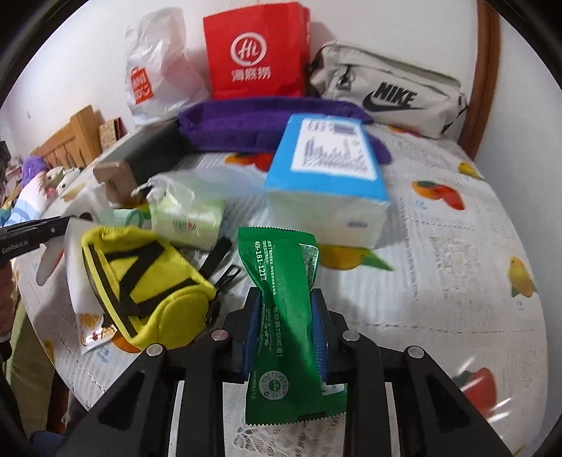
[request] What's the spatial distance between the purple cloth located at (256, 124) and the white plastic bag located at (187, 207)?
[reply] 27.1cm.
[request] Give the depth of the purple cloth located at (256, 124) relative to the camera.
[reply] 35.7cm.
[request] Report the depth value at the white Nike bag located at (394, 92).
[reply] 32.6cm.
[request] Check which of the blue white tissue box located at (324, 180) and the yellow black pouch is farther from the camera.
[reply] The blue white tissue box.
